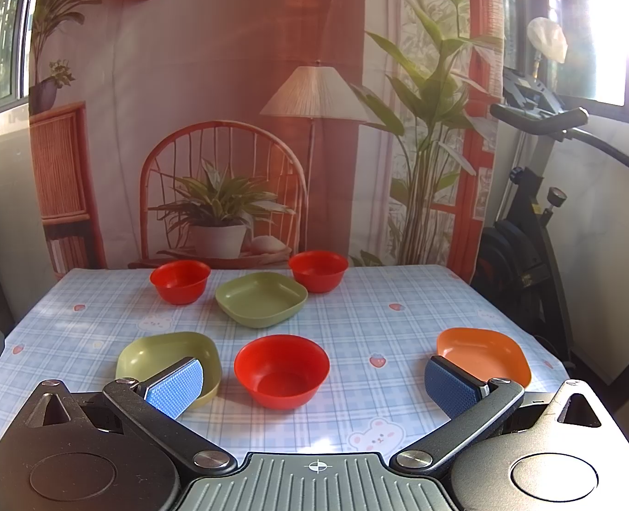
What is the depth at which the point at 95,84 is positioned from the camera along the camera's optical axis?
0.646 meters

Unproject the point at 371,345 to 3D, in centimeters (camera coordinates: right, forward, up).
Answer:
(9.2, 54.2, -14.5)

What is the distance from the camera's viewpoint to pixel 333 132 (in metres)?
0.789

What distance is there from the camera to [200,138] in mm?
752

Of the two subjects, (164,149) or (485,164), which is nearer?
(164,149)

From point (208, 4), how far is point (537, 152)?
0.942 m

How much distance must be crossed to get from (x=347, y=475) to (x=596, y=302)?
1222 millimetres

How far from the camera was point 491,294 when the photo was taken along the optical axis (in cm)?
101.6

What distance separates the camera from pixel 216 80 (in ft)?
2.297

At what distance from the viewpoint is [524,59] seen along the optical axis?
1.095m

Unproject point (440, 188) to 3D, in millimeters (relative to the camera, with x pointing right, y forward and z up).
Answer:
(337, 874, 183)

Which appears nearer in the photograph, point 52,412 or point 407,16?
point 52,412

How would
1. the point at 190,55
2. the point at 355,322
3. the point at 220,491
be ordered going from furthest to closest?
the point at 190,55, the point at 355,322, the point at 220,491

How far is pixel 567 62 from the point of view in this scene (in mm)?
974

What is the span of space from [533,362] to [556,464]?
572 millimetres

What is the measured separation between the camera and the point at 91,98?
66.0 cm

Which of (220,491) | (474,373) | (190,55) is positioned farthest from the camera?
(190,55)

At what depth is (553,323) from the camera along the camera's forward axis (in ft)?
2.438

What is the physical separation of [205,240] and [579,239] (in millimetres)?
1198

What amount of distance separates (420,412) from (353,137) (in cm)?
63.1

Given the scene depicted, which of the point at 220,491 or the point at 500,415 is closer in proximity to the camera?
the point at 220,491

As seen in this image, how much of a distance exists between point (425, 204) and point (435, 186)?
0.058m

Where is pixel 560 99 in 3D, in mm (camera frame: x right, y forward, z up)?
(803, 830, 529)
